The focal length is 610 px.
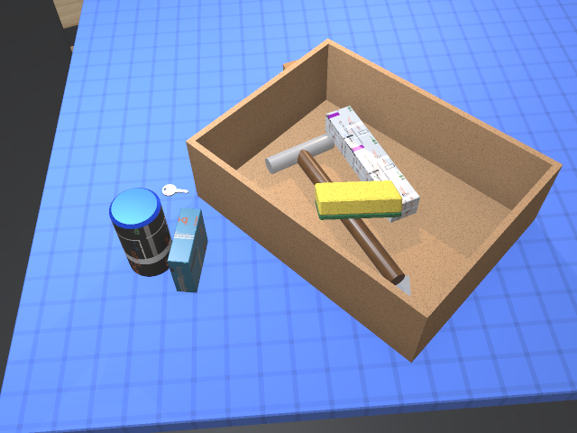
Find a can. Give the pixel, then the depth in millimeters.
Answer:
(141, 230), 755 millimeters

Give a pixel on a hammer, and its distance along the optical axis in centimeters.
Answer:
(318, 175), 91.2 centimeters

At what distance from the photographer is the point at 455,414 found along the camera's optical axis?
156.1cm

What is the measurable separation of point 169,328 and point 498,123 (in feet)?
2.050

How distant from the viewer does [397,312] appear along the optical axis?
70.8 centimetres

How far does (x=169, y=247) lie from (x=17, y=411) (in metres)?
0.273

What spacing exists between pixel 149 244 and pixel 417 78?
1.905 ft

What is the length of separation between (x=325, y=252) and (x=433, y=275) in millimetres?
182

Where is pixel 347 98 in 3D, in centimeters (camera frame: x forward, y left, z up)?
(100.6, -9.7, 19.4)

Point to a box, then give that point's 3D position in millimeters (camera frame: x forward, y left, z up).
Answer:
[369,156], at (917, -121, 90)

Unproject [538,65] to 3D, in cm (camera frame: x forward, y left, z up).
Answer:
(109.6, -44.7, 27.0)

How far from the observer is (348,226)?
864 millimetres

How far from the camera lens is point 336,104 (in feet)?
3.398

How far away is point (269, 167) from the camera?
94.2cm

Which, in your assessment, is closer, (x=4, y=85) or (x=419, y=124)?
(x=419, y=124)

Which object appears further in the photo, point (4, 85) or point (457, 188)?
point (4, 85)

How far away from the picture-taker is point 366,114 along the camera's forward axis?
3.270 ft

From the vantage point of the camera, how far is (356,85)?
0.970 m

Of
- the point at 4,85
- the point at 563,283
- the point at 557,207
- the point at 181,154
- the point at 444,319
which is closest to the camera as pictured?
the point at 444,319

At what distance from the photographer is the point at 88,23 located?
120.1 cm
